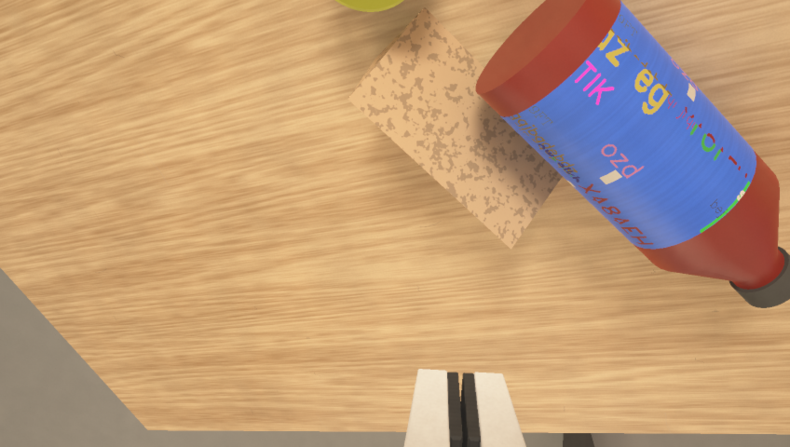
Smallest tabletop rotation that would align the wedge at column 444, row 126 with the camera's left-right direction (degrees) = 41
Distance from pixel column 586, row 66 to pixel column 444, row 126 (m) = 0.086
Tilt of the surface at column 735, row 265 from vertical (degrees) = 60
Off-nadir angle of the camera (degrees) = 41
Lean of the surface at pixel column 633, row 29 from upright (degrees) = 15
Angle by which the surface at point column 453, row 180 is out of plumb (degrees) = 39
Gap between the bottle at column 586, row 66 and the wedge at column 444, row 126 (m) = 0.018
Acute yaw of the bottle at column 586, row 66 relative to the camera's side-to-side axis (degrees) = 40
